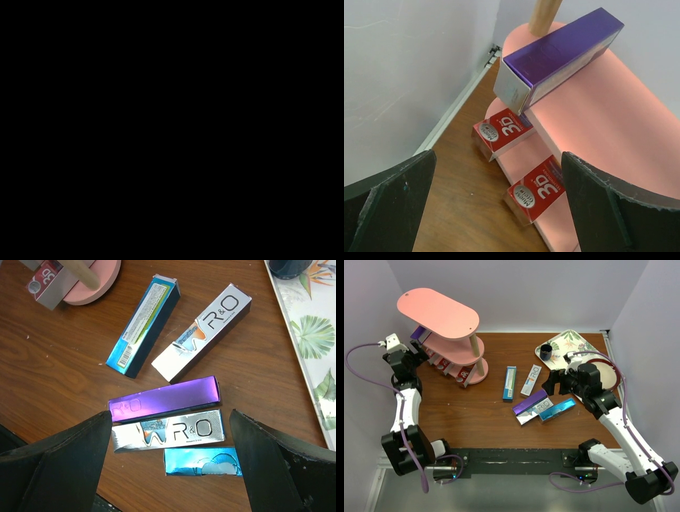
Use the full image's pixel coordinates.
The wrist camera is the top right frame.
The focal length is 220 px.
Along the gripper's pointing direction, would the purple toothpaste carton seen at x=562, y=52 lie beyond a 28 cm advance? True or false?
False
is the purple toothpaste carton seen at x=562, y=52 on the gripper's right side
True or false?
True
